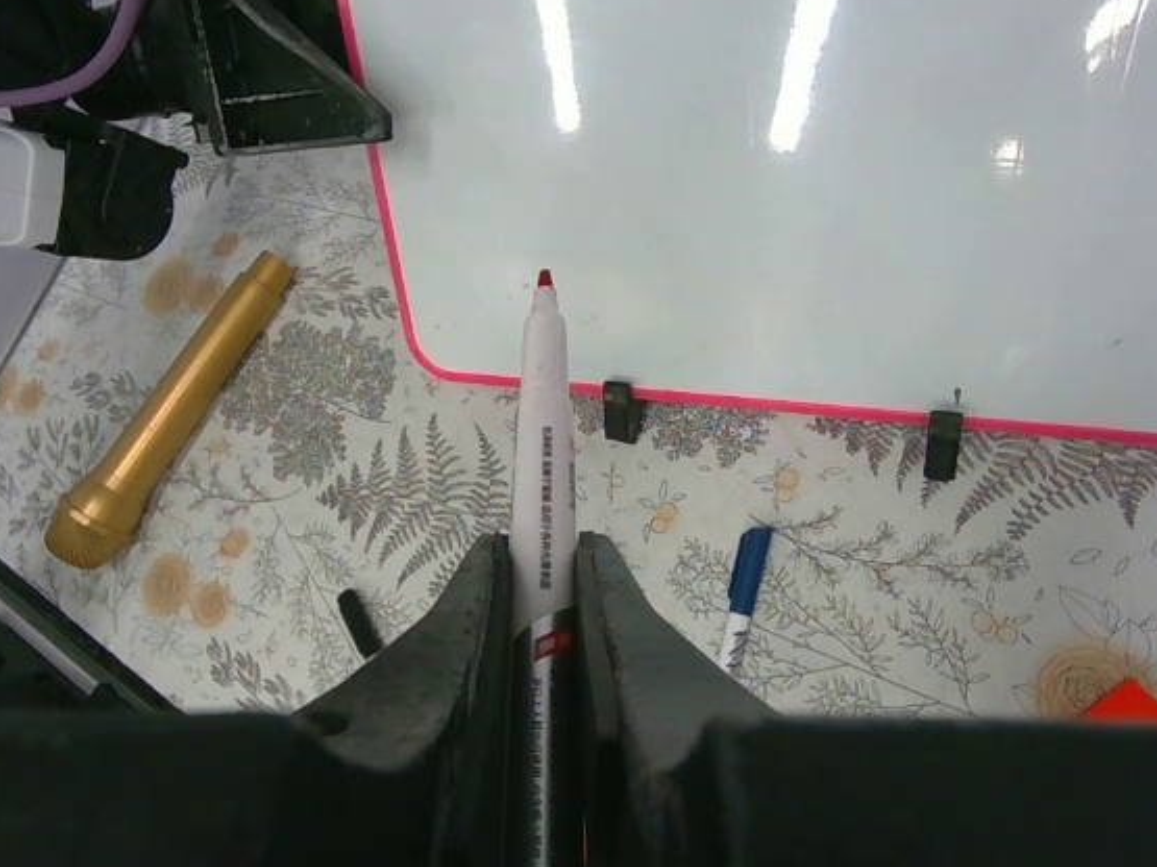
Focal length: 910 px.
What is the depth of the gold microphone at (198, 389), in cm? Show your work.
Physical size: about 22.9 cm
Opposite edges: (63, 560), (291, 273)
Size in pixels = sqrt((291 - 63)^2 + (560 - 273)^2) = 367 px
Distance from the camera = focal length * physical size / size in pixels = 910 * 22.9 / 367 = 56.8 cm
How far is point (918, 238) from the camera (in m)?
0.36
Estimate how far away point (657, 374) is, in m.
0.45
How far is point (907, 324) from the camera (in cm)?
37.7
